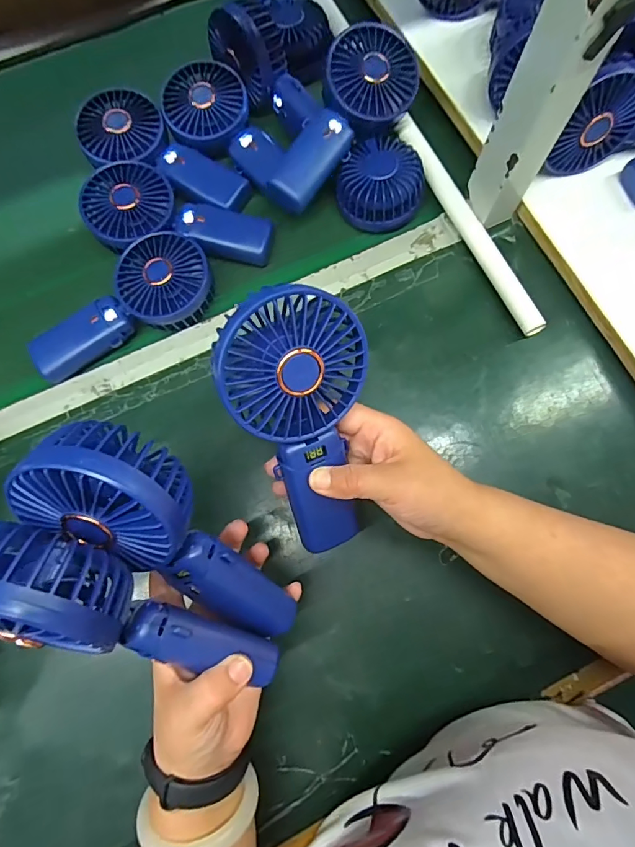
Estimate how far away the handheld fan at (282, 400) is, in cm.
28.1
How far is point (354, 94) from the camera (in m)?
0.414
